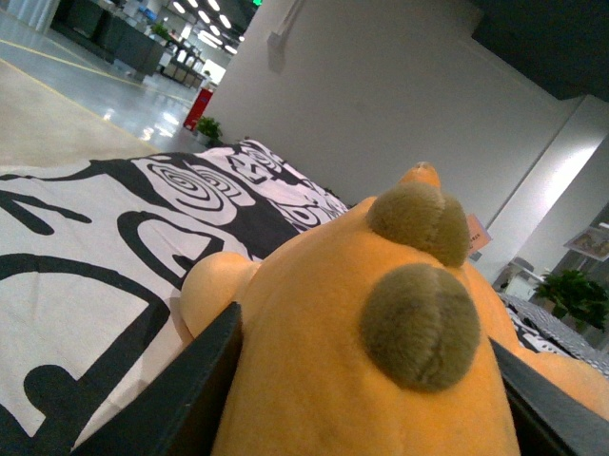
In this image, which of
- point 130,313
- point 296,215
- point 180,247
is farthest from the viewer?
point 296,215

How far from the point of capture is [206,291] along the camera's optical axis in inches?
6.74

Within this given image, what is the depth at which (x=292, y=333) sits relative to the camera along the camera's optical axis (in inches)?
2.89

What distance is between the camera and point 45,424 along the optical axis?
11.1 centimetres

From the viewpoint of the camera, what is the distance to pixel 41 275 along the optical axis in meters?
0.151

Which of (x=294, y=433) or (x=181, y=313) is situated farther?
(x=181, y=313)

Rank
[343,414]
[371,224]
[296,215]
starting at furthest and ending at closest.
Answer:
1. [296,215]
2. [371,224]
3. [343,414]

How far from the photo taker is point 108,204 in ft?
0.798

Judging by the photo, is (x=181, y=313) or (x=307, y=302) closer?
(x=307, y=302)

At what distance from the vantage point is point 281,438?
6.3cm

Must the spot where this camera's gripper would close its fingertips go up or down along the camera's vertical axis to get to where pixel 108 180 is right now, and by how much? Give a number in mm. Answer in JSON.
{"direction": "up", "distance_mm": 63}

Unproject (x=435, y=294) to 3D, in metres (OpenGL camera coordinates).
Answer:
(0.023, -0.011, -0.065)

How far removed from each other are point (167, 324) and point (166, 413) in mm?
120

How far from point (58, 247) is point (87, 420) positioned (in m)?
0.088

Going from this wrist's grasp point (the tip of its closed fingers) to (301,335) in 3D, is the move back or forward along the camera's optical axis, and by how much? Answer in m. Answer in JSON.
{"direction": "back", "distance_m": 0.029}

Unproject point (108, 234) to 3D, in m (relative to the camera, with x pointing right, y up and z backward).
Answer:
(-0.108, -0.001, -0.208)

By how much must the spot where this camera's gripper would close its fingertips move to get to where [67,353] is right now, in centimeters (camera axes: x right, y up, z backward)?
(-9.1, -2.0, -3.1)

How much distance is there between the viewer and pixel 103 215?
22.5 cm

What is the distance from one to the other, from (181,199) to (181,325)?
22.0 cm

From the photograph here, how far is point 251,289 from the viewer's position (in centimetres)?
11.5

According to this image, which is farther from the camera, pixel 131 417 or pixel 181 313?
pixel 181 313

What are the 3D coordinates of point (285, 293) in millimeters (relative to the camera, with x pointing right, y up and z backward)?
(-4, -14, -84)

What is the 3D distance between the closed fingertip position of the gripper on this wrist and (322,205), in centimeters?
83.8

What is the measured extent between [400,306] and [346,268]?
0.015 meters

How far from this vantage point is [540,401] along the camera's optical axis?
66 mm

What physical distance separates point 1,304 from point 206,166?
50.3 cm

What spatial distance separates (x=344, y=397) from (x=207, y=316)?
11.5cm
